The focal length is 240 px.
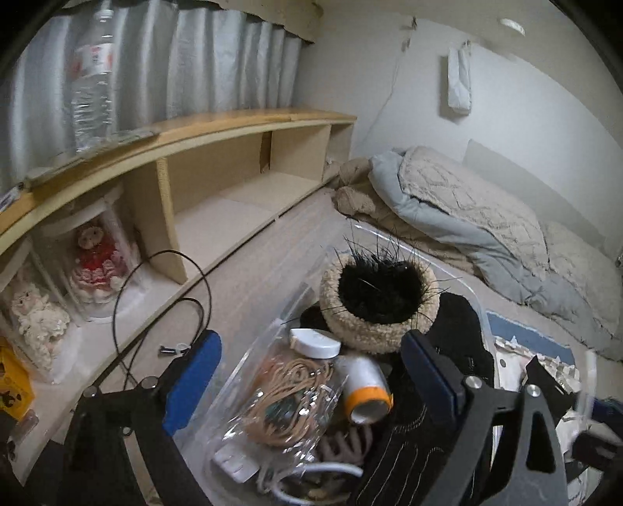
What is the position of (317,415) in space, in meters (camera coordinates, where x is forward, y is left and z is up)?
(0.172, -0.006, -0.127)

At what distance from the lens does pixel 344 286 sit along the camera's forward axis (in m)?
0.288

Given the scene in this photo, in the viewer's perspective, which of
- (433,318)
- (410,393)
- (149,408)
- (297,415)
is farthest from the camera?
(433,318)

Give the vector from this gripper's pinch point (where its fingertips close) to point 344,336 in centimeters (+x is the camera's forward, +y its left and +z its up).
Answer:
(11.8, -3.7, -4.3)

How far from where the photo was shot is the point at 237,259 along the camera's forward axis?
550 mm

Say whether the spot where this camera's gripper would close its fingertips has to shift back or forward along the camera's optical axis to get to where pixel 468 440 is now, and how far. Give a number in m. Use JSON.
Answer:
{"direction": "back", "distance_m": 0.090}

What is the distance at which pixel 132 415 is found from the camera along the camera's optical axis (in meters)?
0.050

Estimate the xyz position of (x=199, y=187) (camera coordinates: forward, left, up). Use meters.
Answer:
(0.663, 0.346, 0.243)

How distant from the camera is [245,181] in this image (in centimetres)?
85.6

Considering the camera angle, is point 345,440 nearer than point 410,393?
Yes

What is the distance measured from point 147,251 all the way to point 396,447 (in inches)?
20.35

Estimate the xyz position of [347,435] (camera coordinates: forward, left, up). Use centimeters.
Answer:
(17.3, -3.4, -15.3)

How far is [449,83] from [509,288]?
2.837 feet

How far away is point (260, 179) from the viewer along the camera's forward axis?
88.2 centimetres

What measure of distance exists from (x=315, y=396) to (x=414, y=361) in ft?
0.410

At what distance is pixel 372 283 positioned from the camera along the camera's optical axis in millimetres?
283

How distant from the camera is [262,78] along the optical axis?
0.706 metres

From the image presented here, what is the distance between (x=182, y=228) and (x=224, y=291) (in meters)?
0.247

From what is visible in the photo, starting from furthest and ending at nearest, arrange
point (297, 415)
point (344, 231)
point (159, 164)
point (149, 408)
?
point (344, 231), point (159, 164), point (297, 415), point (149, 408)

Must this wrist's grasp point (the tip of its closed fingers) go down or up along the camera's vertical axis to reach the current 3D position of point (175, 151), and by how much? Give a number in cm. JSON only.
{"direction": "up", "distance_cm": 20.4}

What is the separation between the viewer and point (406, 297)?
25.4 cm

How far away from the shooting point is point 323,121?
0.706 m

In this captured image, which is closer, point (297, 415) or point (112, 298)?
point (297, 415)

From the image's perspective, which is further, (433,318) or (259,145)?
(259,145)

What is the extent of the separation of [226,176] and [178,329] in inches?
23.00

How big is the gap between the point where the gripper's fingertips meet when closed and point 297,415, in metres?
0.094

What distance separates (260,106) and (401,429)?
1033 millimetres
